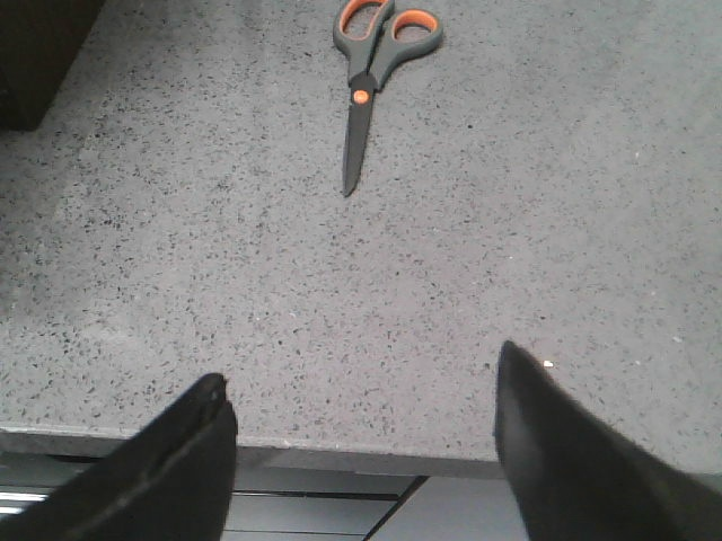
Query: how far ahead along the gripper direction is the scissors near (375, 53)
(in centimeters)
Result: 32.6
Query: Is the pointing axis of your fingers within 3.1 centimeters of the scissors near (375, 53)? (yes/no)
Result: no
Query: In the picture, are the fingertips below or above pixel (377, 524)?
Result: above
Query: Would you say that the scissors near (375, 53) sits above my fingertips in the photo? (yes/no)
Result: yes
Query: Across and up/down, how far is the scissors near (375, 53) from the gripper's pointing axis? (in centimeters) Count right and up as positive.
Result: [0.7, 6.8]
